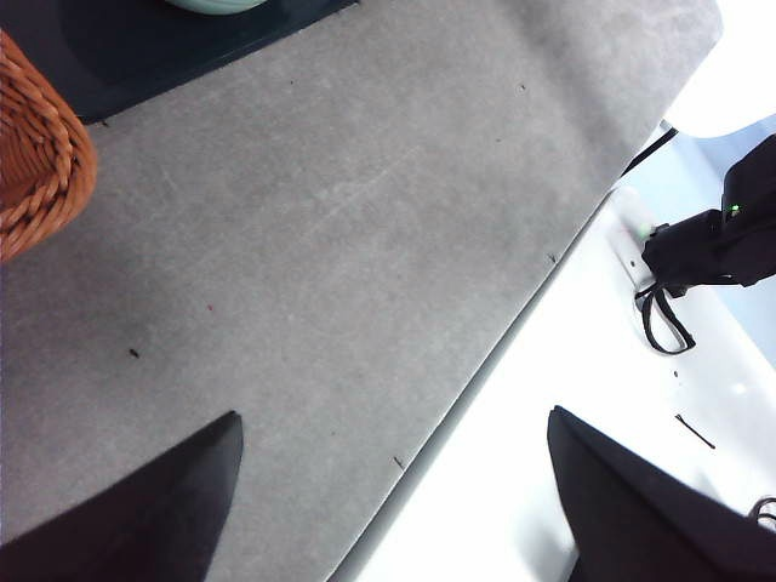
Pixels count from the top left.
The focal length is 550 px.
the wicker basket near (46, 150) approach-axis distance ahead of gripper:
11.8 centimetres
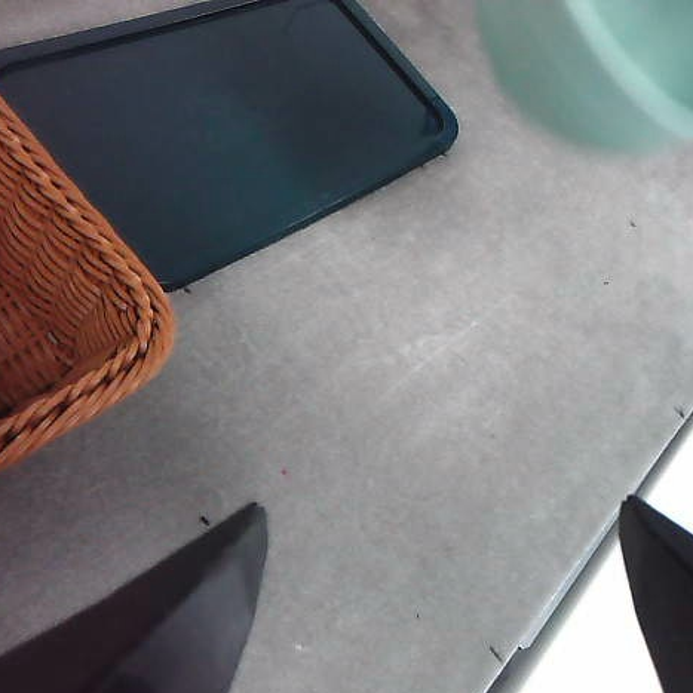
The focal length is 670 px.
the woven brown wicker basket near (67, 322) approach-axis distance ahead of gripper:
18.4 centimetres
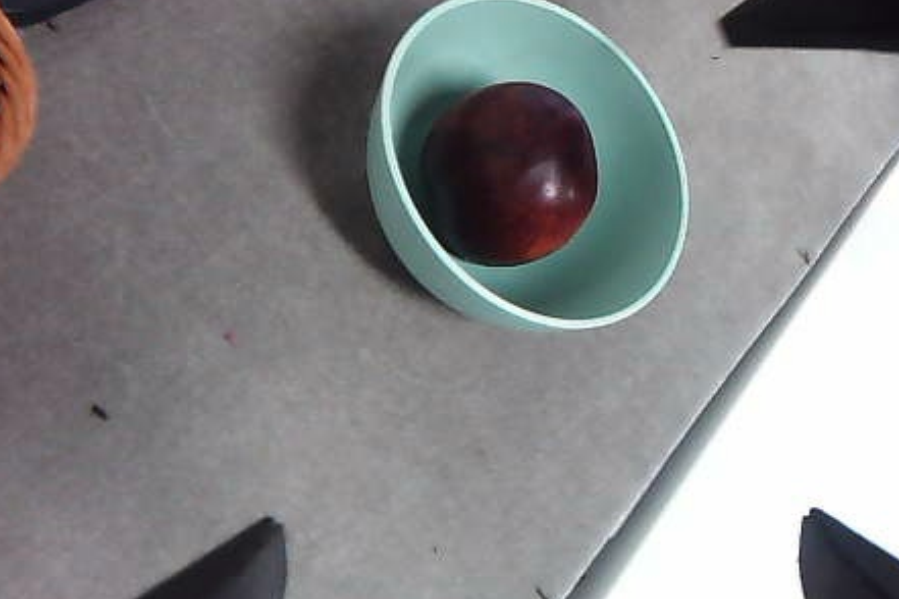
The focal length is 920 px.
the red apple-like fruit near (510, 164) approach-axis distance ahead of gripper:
19.4 centimetres
